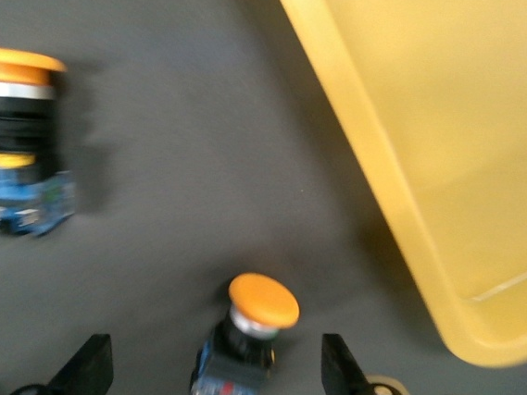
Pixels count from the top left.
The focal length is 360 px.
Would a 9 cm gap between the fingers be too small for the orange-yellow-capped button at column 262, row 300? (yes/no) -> no
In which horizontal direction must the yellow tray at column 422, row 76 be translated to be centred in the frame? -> left
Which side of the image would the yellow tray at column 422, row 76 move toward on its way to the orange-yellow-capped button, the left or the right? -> left
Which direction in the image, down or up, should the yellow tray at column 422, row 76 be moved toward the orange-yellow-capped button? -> down
